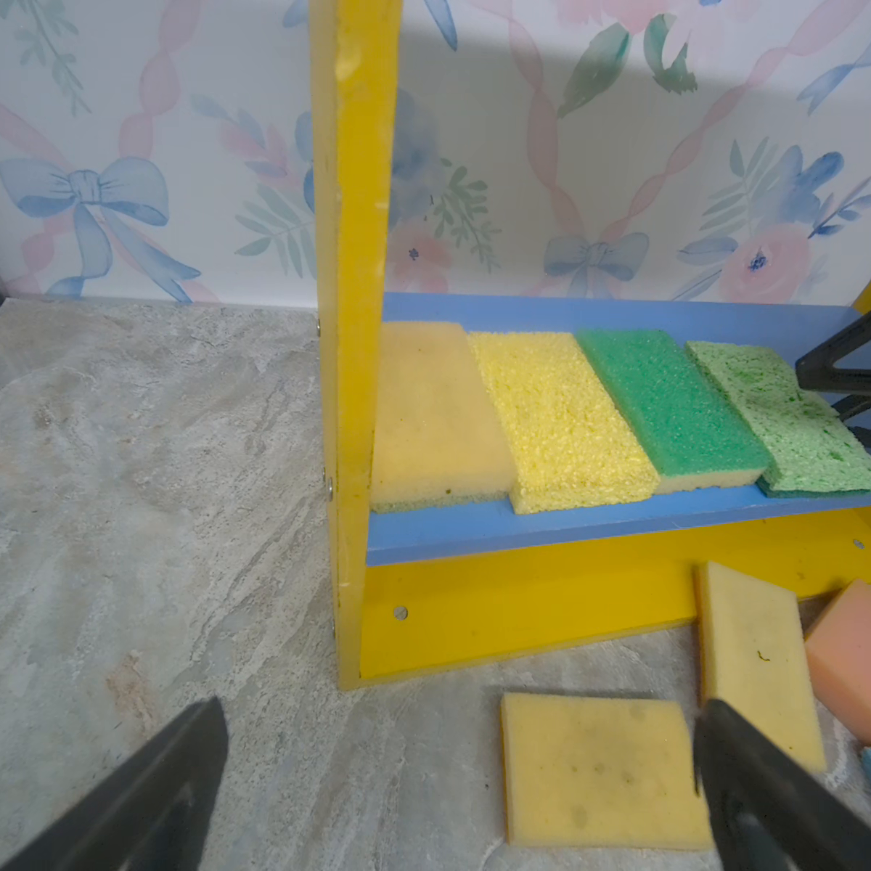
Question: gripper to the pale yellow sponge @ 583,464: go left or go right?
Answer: Right.

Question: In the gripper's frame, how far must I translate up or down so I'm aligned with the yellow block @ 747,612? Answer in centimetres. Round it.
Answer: Down by 17 centimeters.

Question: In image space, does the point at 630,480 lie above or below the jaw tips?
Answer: Above.

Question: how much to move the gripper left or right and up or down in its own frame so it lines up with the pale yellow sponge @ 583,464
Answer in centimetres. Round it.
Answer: Right by 6 centimeters, down by 3 centimeters.

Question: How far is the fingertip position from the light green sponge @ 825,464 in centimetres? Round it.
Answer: 28 centimeters.

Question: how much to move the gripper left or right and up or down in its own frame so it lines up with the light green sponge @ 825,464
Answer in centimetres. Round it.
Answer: Right by 21 centimeters, down by 4 centimeters.

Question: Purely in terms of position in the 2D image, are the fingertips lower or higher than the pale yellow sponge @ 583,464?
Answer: Lower.

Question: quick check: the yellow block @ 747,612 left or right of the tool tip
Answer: Right.

